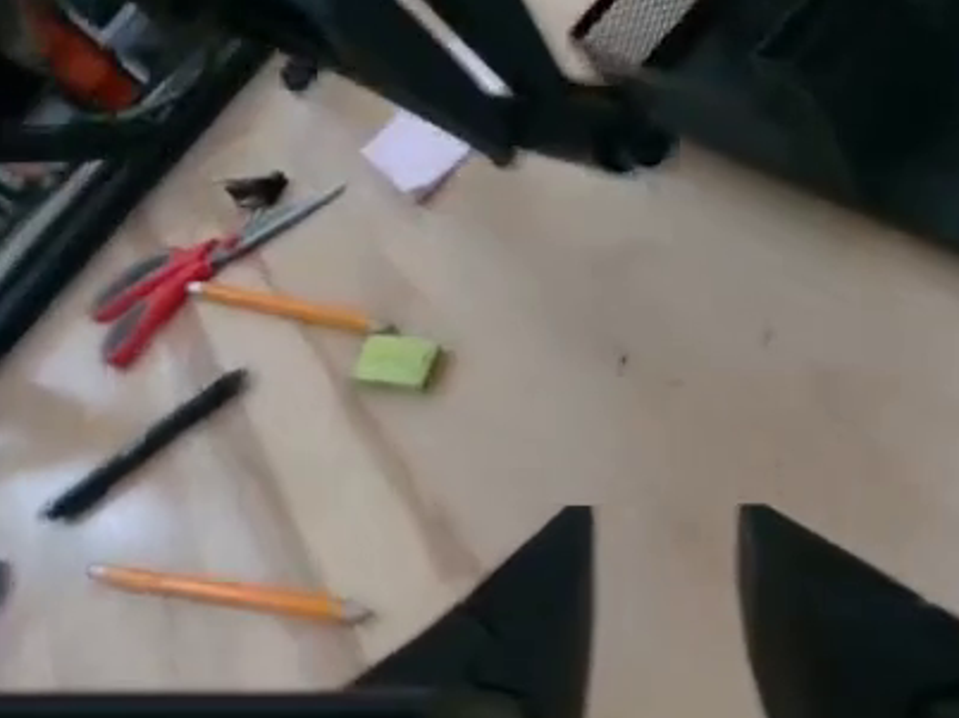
Suppose a robot must pull the orange pencil located at column 285, row 602, not push it, so it ends up further off-centre in the image. Which side of the orange pencil located at column 285, row 602 should the gripper hold, left or right?

left

If I widen the canvas only on the side where the orange pencil located at column 285, row 602 lies relative to the gripper, do I extend the left or right edge?

left

